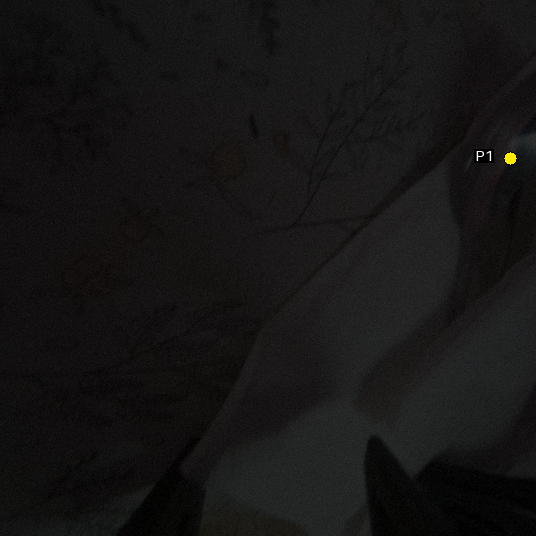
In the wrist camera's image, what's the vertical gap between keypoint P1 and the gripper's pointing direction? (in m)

Target offset 0.078 m up.

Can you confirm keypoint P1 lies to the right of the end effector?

Yes

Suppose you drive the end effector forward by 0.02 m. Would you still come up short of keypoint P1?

Yes

